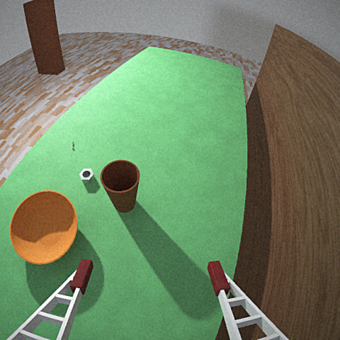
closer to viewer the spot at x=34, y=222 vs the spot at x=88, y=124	The spot at x=34, y=222.
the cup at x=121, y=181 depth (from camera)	37.9 cm.
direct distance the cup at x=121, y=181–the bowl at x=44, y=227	20.5 cm.
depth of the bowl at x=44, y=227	32.9 cm.
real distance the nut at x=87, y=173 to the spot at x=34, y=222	17.7 cm.
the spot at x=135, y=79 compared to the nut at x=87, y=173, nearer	The nut at x=87, y=173.
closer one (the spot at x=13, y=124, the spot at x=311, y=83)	The spot at x=311, y=83.
